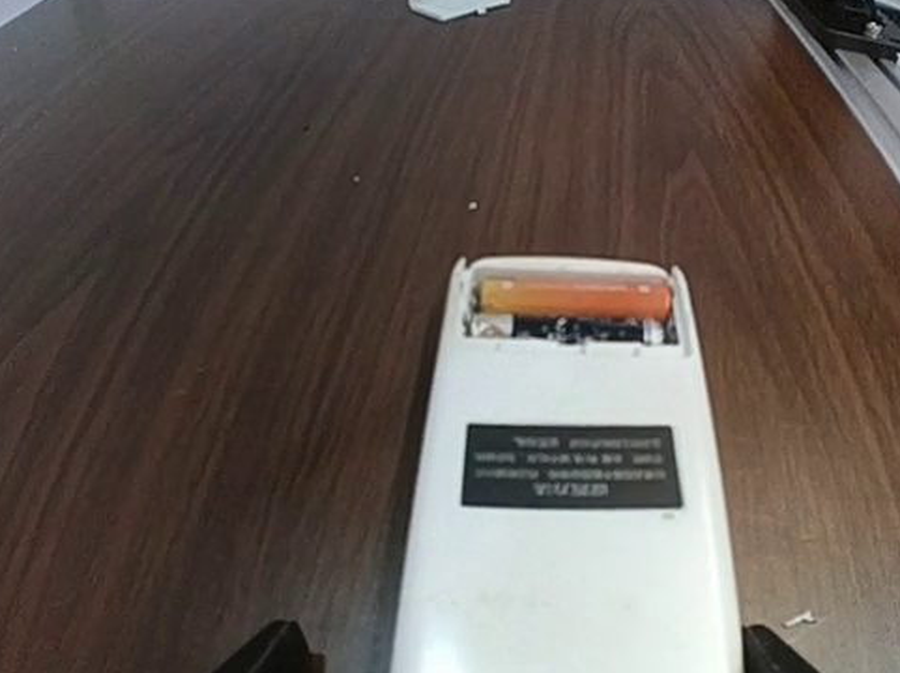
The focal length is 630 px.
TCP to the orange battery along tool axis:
7 centimeters
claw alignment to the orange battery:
0 centimeters to the right, 4 centimeters up
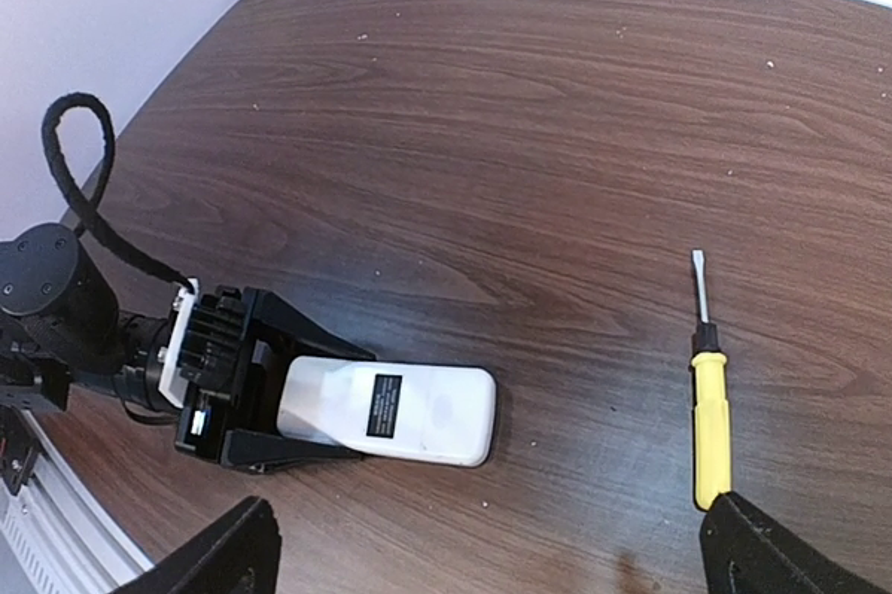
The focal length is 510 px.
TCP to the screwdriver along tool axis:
11 centimeters
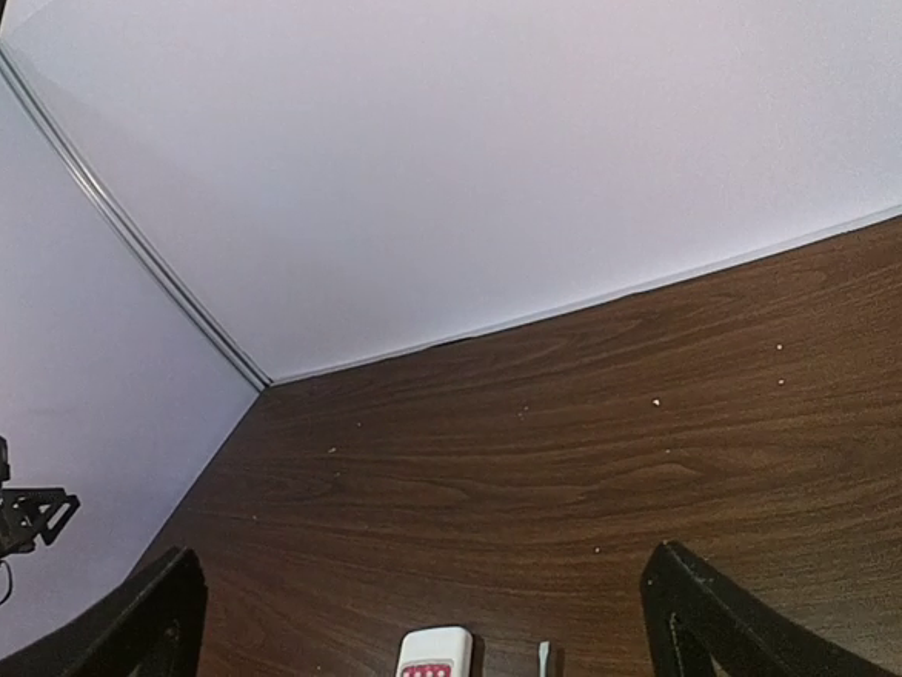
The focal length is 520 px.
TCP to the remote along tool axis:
12 centimeters
